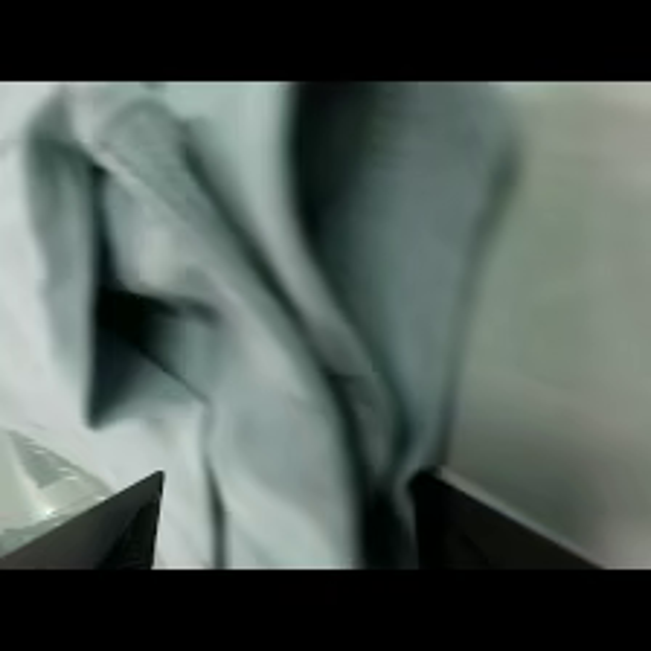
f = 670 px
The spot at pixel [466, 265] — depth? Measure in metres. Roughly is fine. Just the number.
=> 0.14
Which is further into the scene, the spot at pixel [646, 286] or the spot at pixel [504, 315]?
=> spot at pixel [504, 315]
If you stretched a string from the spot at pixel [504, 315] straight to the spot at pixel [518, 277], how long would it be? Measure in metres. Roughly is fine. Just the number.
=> 0.01
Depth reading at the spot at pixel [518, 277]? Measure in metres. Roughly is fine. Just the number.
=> 0.13
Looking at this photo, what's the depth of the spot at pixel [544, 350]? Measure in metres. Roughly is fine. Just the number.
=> 0.14
